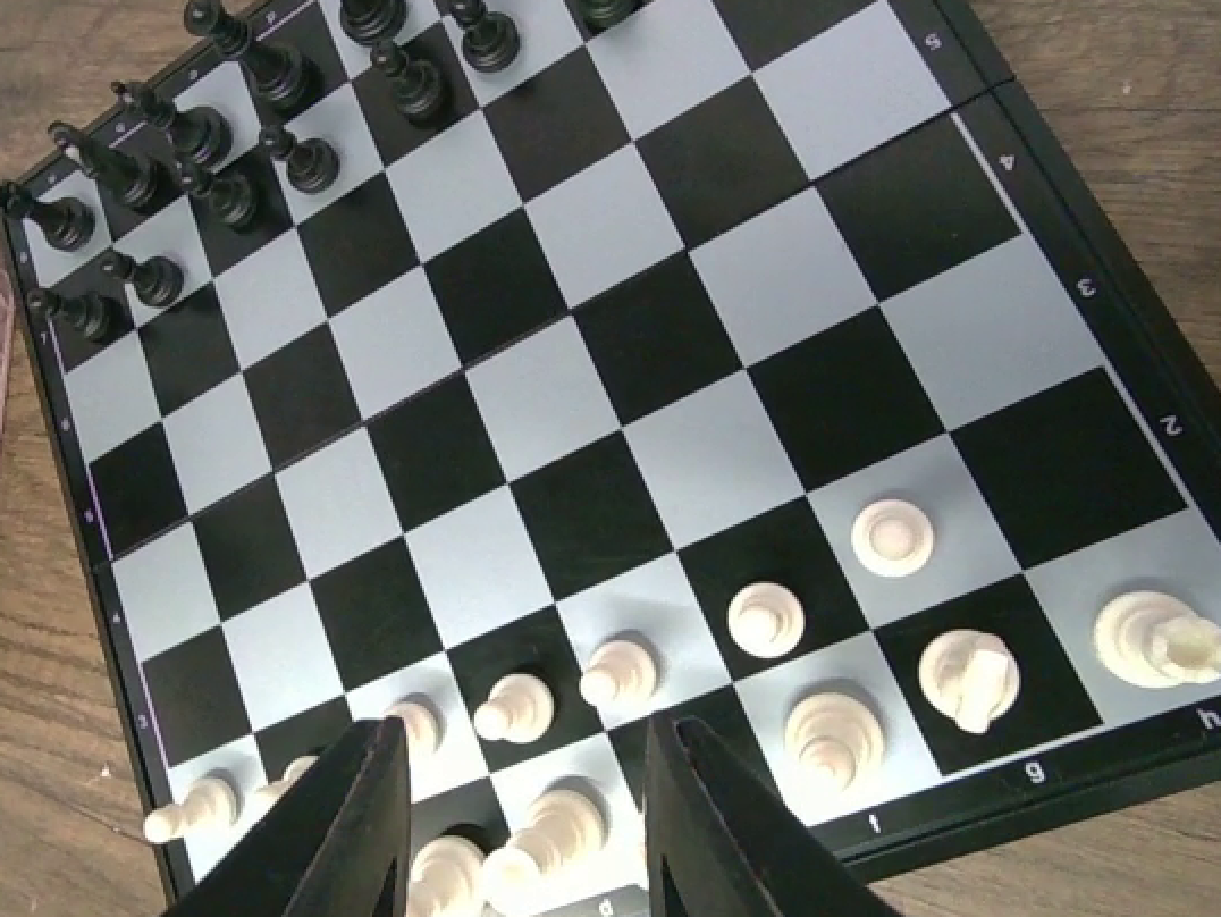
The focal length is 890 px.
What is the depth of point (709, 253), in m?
0.21
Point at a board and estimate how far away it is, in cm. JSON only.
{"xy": [745, 268], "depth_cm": 20.5}
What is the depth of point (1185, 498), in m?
0.17
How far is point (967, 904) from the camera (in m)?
0.19
